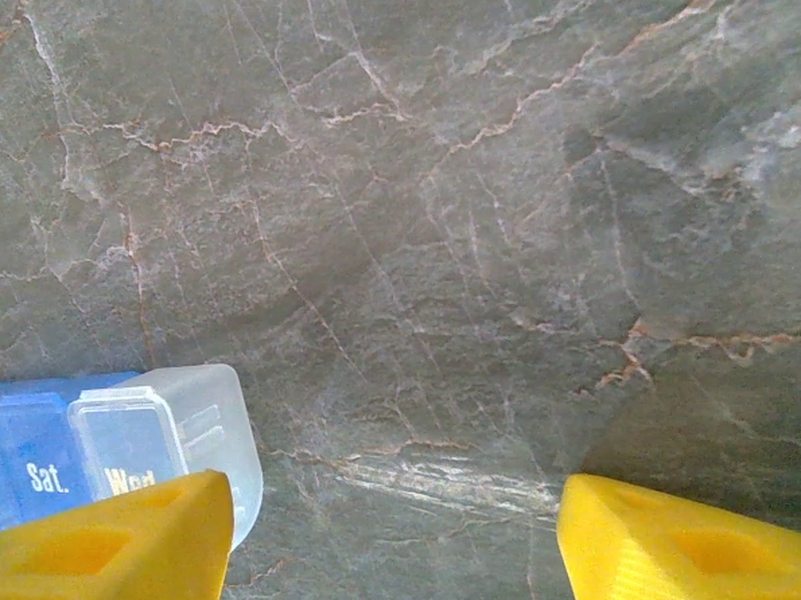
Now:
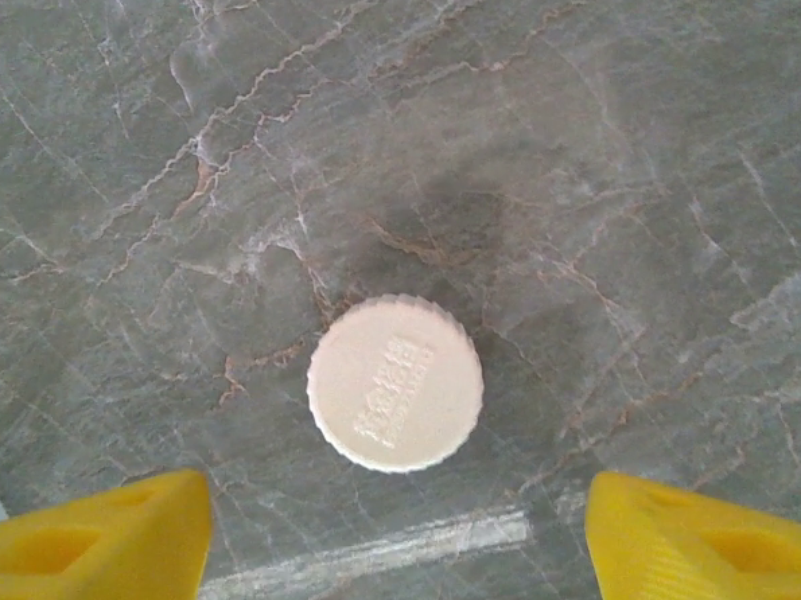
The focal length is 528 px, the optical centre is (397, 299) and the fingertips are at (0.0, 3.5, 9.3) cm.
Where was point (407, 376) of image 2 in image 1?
out of view
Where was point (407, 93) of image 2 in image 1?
out of view
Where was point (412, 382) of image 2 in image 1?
out of view
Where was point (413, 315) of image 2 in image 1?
out of view
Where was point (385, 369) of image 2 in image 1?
out of view
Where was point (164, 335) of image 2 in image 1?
[540, 256]
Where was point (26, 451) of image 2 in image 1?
[289, 361]
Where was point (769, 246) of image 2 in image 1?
out of view
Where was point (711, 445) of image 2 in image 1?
out of view
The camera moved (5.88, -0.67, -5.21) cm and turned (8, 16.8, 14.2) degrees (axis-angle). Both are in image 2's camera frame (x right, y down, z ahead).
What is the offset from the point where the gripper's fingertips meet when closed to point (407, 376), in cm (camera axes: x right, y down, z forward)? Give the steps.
In image 1: out of view, so can't triangulate
Depth by eye ~ 12.1 cm
Right of the camera = (x - centre x) * depth / focal length = (407 - 397) * 12.1 / 528 = 0.2 cm
Down from the camera = (y - centre y) * depth / focal length = (376 - 299) * 12.1 / 528 = 1.8 cm
Offset = (right, down, depth) - fingertips = (0.2, 1.8, 12.1) - (0.0, 3.5, 9.3) = (0.2, -1.7, 2.8) cm
Between the fingers? no
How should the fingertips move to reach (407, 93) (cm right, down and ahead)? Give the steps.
In image 1: out of view, so can't triangulate
Depth by eye ~ 12.6 cm
Right of the camera = (x - centre x) * depth / focal length = (407 - 397) * 12.6 / 528 = 0.2 cm
Down from the camera = (y - centre y) * depth / focal length = (93 - 299) * 12.6 / 528 = -4.9 cm
Offset = (right, down, depth) - fingertips = (0.2, -4.9, 12.6) - (0.0, 3.5, 9.3) = (0.2, -8.4, 3.3) cm
Between the fingers? no
